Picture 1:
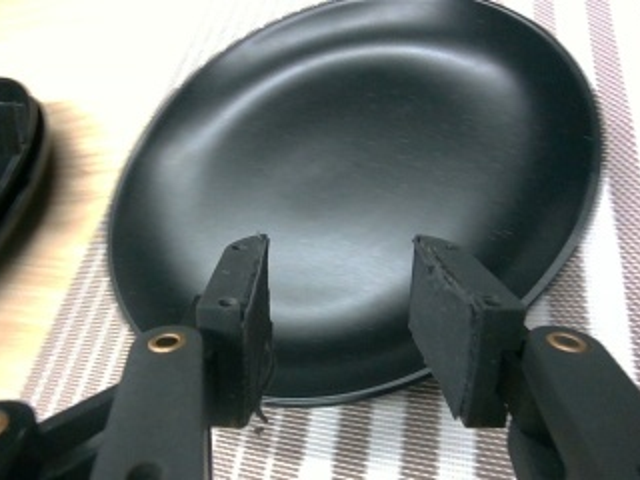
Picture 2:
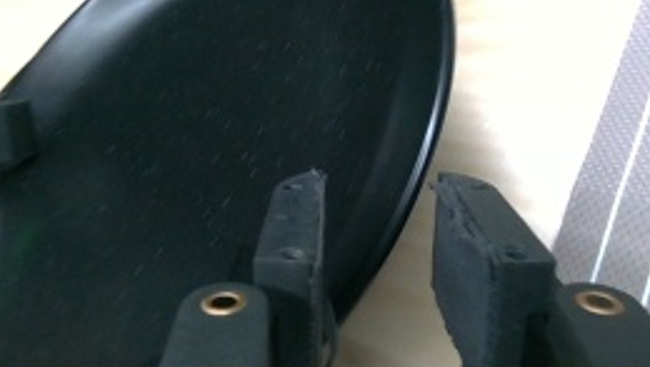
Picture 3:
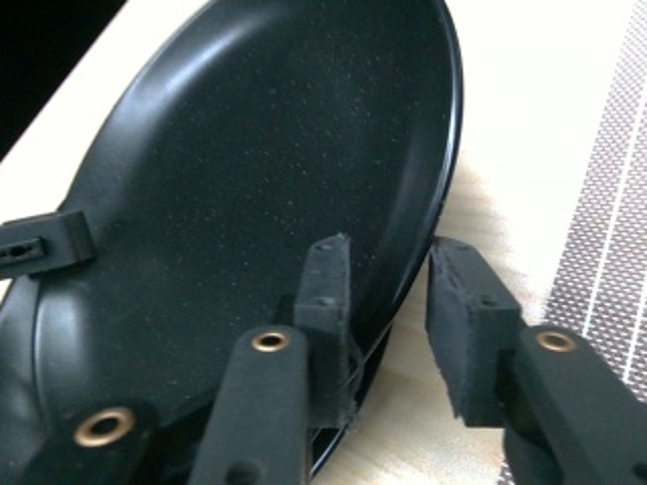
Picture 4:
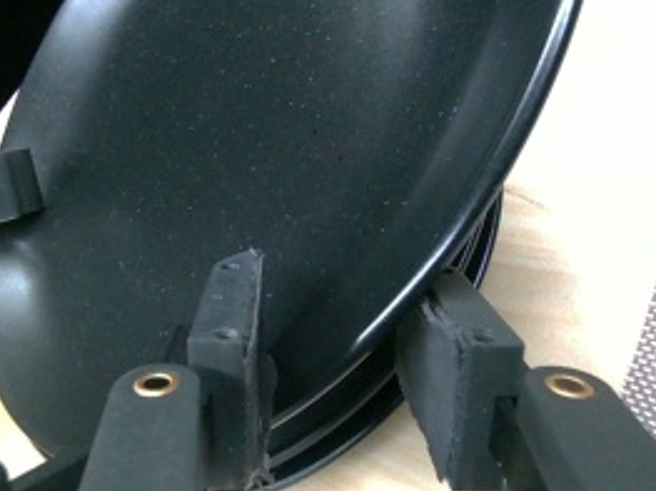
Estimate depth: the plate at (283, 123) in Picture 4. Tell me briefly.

About 162 mm.

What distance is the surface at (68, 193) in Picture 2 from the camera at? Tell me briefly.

It's 220 mm away.

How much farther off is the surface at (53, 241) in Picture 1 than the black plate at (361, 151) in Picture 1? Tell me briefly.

It's 46 mm deeper.

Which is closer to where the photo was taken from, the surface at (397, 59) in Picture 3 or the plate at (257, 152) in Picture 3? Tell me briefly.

That would be the surface at (397, 59) in Picture 3.

